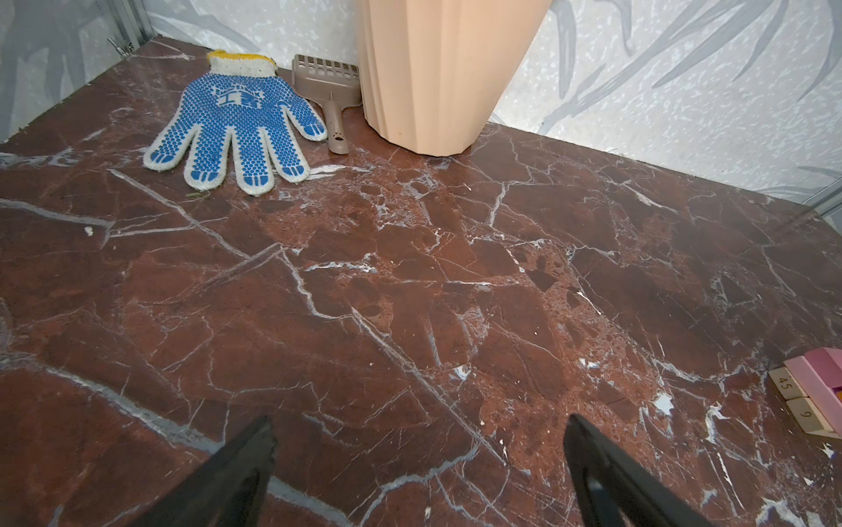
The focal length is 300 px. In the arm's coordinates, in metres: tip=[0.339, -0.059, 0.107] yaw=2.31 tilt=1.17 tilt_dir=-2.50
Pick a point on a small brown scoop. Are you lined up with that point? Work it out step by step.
Small brown scoop: at (326, 81)
Where the gripper would land if it went straight down: (377, 473)
Error right in the picture ≈ -0.098 m
Error up in the picture ≈ 0.364 m
Picture right, in the arm's axes = (cos(yaw), sin(yaw)) = (cos(2.31), sin(2.31)) = (-0.674, 0.739)
Picture up, in the arm's axes = (-sin(yaw), cos(yaw)) = (-0.739, -0.674)
Move = error right × picture right + error up × picture up = -0.098 × (-0.674, 0.739) + 0.364 × (-0.739, -0.674) = (-0.203, -0.318) m
Target = tip + move = (0.339, -0.059) + (-0.203, -0.318) = (0.136, -0.377) m
Length of the move = √((-0.203)² + (-0.318)²) = 0.377 m
Lined up (within 0.02 m)? 0.377 ≥ 0.02, so no
